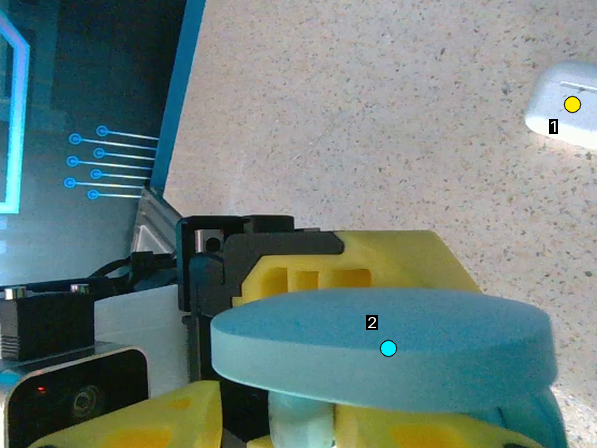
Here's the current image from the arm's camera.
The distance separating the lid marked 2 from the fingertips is 4 cm.
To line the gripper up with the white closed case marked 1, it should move 18 cm right and 4 cm up.
